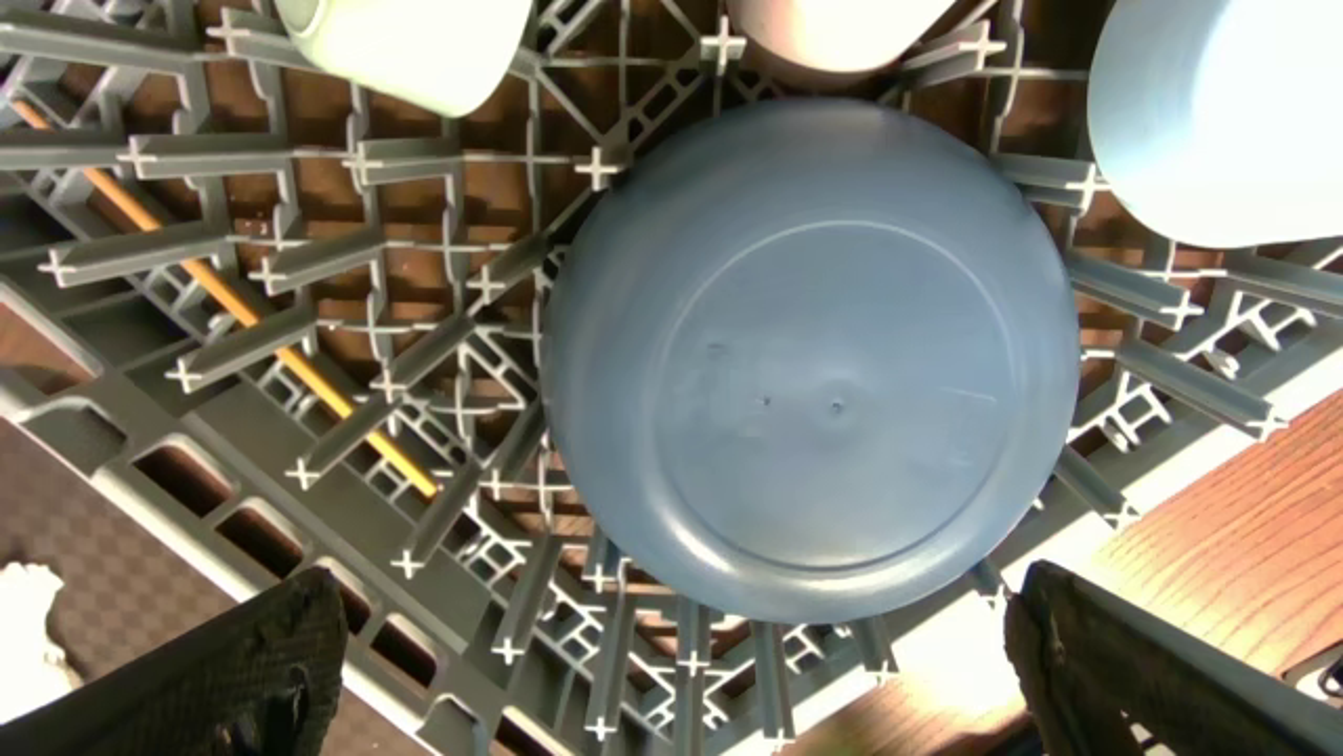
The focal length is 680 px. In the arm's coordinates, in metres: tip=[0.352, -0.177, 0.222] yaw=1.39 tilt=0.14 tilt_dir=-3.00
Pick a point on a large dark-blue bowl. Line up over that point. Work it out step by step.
Large dark-blue bowl: at (815, 379)
Where the gripper would land: (685, 369)
Gap right in the picture ≈ 0.041 m
Gap up in the picture ≈ -0.003 m
Picture right, in the arm's axes = (cos(yaw), sin(yaw)) = (cos(1.39), sin(1.39)) = (0.180, 0.984)
Picture up, in the arm's axes = (-sin(yaw), cos(yaw)) = (-0.984, 0.180)
Move = gap right · picture right + gap up · picture up = 0.041 · (0.180, 0.984) + (-0.003) · (-0.984, 0.180) = (0.010, 0.040) m
New position = tip + move = (0.352, -0.177) + (0.010, 0.040) = (0.362, -0.137) m
Length of the move = √(0.010² + 0.040²) = 0.041 m
Lined up before the move (within 0.02 m)? 0.041 ≥ 0.02, so no
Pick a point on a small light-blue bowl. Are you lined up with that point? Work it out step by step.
Small light-blue bowl: at (1220, 106)
Where the gripper would land: (685, 369)
Gap right in the picture ≈ 0.153 m
Gap up in the picture ≈ 0.079 m
Picture right, in the arm's axes = (cos(yaw), sin(yaw)) = (cos(1.39), sin(1.39)) = (0.180, 0.984)
Picture up, in the arm's axes = (-sin(yaw), cos(yaw)) = (-0.984, 0.180)
Move = gap right · picture right + gap up · picture up = 0.153 · (0.180, 0.984) + 0.079 · (-0.984, 0.180) = (-0.050, 0.165) m
New position = tip + move = (0.352, -0.177) + (-0.050, 0.165) = (0.302, -0.012) m
Length of the move = √((-0.050)² + 0.165²) = 0.172 m
Lined up (within 0.02 m)? 0.172 ≥ 0.02, so no
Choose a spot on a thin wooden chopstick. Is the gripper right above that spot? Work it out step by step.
Thin wooden chopstick: at (317, 381)
Where the gripper would land: (685, 369)
Gap right in the picture ≈ -0.174 m
Gap up in the picture ≈ -0.035 m
Picture right, in the arm's axes = (cos(yaw), sin(yaw)) = (cos(1.39), sin(1.39)) = (0.180, 0.984)
Picture up, in the arm's axes = (-sin(yaw), cos(yaw)) = (-0.984, 0.180)
Move = gap right · picture right + gap up · picture up = -0.174 · (0.180, 0.984) + (-0.035) · (-0.984, 0.180) = (0.003, -0.178) m
New position = tip + move = (0.352, -0.177) + (0.003, -0.178) = (0.355, -0.355) m
Length of the move = √(0.003² + (-0.178)²) = 0.178 m
Lined up (within 0.02 m)? 0.178 ≥ 0.02, so no
